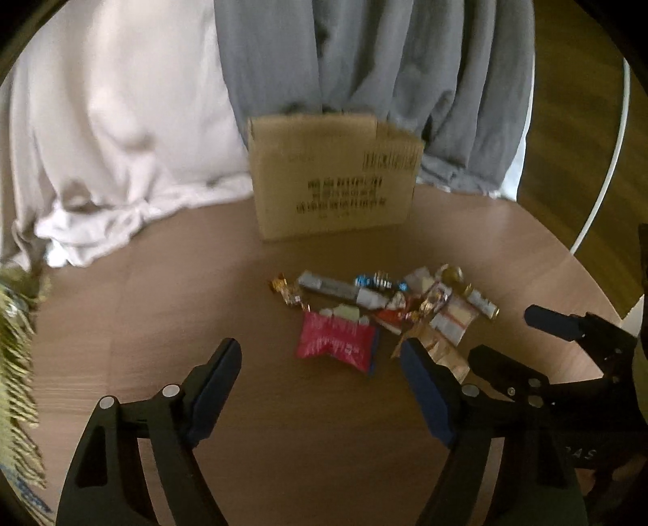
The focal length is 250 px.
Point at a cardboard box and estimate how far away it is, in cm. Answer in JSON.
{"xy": [334, 172], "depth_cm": 29.0}
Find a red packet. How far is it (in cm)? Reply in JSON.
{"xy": [347, 340], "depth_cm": 21.9}
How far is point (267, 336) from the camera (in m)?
0.248
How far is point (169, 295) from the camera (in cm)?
27.6
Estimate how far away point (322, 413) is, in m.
0.194
